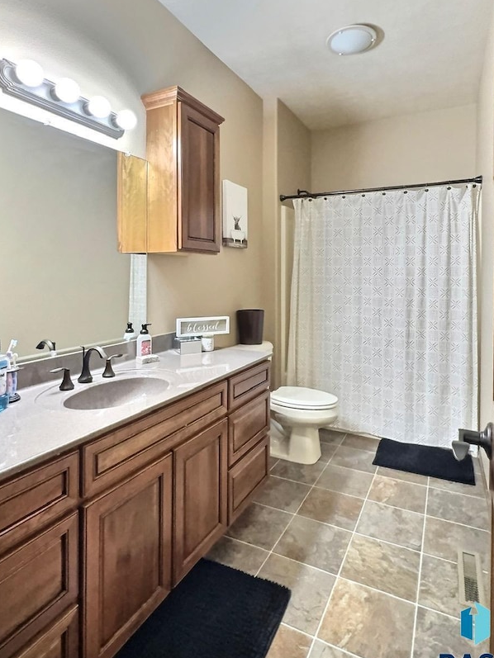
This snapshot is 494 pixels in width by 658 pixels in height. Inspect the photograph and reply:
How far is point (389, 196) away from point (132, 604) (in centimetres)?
281

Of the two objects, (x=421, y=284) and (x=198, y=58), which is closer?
(x=198, y=58)

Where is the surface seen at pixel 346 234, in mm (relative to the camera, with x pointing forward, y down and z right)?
(3020, -732, 770)

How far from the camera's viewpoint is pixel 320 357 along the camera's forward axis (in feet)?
10.3

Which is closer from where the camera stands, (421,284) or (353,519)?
(353,519)

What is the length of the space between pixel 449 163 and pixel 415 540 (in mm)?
2756

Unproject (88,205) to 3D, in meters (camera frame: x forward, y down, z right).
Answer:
(1.72, -0.54, -0.69)

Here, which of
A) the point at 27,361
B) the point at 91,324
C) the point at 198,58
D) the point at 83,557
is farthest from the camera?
the point at 198,58

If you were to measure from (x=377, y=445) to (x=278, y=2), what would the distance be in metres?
2.79

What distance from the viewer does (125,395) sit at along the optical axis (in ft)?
5.31

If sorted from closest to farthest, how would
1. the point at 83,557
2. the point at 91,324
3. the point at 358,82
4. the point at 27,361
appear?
the point at 83,557 < the point at 27,361 < the point at 91,324 < the point at 358,82

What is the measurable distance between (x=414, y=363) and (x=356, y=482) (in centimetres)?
98

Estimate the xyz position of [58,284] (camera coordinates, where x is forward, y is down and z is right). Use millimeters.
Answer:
(1601, -180, -763)

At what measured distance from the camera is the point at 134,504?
1.24 m

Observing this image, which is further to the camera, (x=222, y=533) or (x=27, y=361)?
(x=222, y=533)

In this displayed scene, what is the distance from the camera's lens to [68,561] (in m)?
1.01

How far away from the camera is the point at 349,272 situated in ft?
9.93

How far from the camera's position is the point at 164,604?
150 centimetres

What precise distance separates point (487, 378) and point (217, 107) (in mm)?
2347

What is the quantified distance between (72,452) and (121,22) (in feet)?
6.23

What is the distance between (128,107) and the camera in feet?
6.04

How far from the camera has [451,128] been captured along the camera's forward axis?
3093mm

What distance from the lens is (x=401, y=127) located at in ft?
10.7
